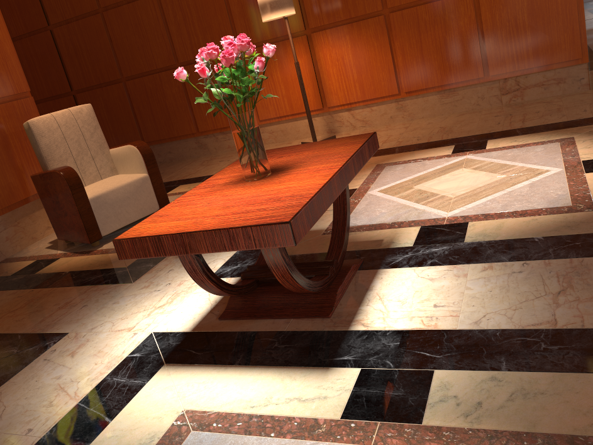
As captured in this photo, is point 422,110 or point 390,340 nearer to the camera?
point 390,340

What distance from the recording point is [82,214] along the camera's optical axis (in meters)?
3.86

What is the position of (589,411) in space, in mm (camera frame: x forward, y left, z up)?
(1440, -742, -479)

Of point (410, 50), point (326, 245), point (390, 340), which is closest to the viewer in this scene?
point (390, 340)

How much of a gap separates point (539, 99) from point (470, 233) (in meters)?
2.97

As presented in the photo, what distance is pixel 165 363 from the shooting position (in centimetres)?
218

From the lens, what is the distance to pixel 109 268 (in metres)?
3.45

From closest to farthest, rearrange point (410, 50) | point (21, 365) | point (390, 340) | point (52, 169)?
point (390, 340), point (21, 365), point (52, 169), point (410, 50)

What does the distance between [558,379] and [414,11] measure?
4272 millimetres

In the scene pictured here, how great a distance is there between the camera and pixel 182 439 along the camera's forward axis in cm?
172

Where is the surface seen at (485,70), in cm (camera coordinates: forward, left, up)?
(510, -174, 140)

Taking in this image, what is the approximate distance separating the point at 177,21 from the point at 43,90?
7.38ft

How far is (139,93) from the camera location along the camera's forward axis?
6.51 m

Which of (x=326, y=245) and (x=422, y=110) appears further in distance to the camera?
(x=422, y=110)

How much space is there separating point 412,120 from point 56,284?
3650mm

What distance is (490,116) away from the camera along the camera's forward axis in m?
4.87

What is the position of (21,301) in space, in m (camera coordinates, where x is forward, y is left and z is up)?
(3.27, 1.62, -0.46)

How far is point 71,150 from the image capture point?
4.22 m

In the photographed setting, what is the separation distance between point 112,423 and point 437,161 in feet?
9.27

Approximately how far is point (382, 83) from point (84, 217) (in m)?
3.12

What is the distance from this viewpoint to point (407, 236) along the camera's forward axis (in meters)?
2.80

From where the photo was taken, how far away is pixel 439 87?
5305mm
